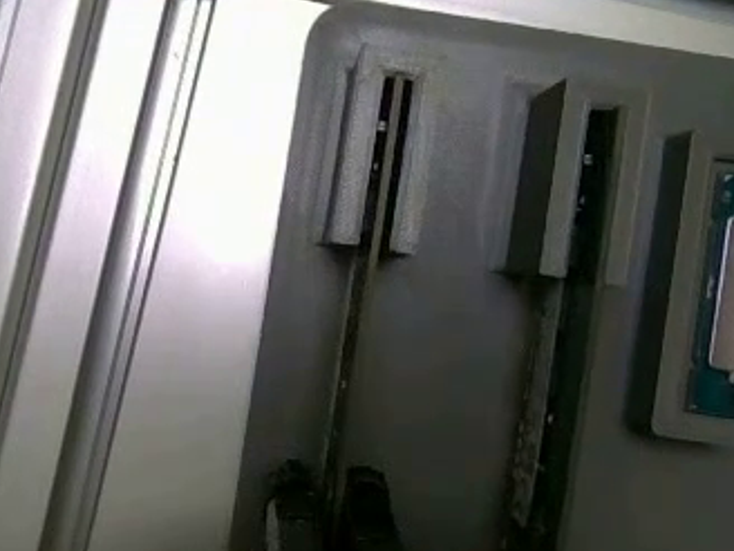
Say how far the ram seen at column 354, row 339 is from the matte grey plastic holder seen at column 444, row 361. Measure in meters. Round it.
roughly 0.02 meters
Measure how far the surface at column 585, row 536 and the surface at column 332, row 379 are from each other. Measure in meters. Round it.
roughly 0.06 meters
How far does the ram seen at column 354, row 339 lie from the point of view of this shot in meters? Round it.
roughly 0.18 meters
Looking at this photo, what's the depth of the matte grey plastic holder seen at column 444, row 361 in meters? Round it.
roughly 0.18 meters
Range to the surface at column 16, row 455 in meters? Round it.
roughly 0.17 meters
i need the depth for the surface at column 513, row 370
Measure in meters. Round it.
roughly 0.18 meters
